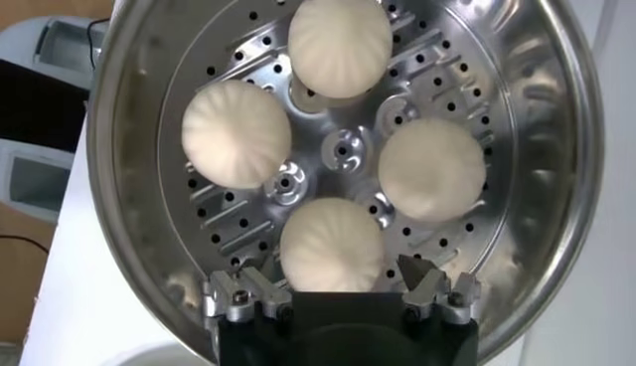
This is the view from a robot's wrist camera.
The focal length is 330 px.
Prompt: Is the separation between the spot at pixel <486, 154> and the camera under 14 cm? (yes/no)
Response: No

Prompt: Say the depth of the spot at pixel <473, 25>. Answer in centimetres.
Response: Somewhere near 24.8 cm.

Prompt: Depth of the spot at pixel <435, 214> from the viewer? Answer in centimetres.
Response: 22.4 cm from the camera.

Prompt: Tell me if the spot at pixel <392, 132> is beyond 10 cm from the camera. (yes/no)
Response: Yes

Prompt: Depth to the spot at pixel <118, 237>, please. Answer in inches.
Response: 7.0 in.

